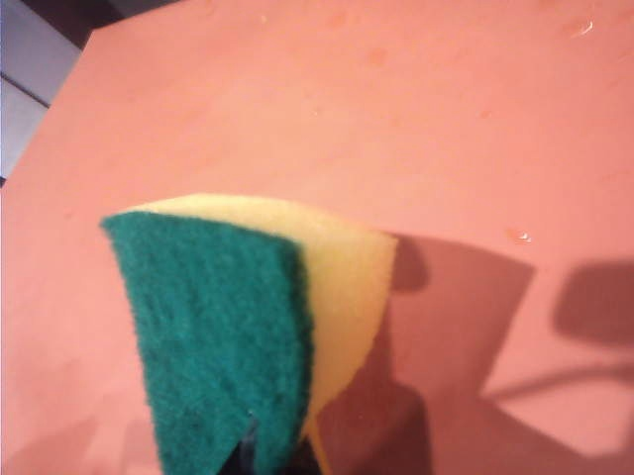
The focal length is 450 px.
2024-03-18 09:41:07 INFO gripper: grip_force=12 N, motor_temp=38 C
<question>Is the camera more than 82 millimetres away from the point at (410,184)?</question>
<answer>yes</answer>
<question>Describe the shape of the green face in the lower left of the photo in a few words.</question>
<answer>Roughly rectangular</answer>
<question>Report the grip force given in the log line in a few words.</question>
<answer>12 N</answer>
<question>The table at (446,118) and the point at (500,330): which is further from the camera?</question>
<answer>the table at (446,118)</answer>
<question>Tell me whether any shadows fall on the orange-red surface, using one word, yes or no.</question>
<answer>Yes</answer>
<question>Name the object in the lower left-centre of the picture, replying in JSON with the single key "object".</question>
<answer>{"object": "sponge"}</answer>
